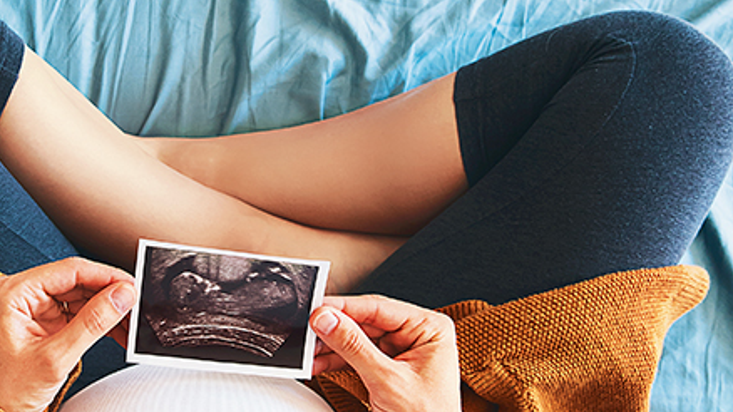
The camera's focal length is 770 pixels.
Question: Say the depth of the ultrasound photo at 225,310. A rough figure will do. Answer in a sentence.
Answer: The z-distance from the camera to the ultrasound photo at 225,310 is 45 centimeters.

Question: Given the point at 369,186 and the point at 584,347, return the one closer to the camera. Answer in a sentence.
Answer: Comparing the point at 369,186 and the point at 584,347, the smaller distance from the camera belongs to the point at 584,347.

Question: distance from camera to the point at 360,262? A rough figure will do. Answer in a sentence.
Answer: The camera sees the point at 360,262 at a depth of 61 centimeters.

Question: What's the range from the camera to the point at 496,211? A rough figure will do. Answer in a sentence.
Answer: The range from the camera to the point at 496,211 is 52 centimeters.

